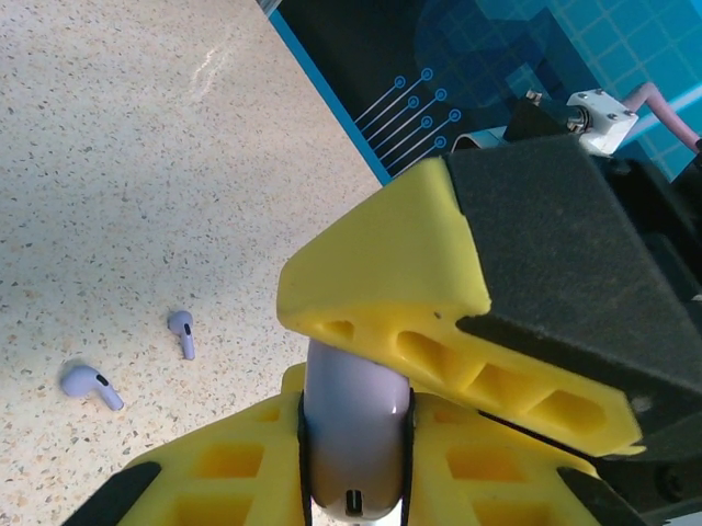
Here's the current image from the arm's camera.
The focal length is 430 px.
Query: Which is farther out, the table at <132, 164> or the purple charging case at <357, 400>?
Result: table
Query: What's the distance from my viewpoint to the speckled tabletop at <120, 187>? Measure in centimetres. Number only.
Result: 30.7
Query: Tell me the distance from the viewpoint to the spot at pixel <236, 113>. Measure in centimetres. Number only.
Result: 45.7
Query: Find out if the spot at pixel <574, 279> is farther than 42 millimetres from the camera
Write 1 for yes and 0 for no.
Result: 1
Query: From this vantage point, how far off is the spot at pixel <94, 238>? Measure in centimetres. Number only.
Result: 27.5
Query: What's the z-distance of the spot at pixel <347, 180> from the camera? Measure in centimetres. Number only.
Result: 56.4
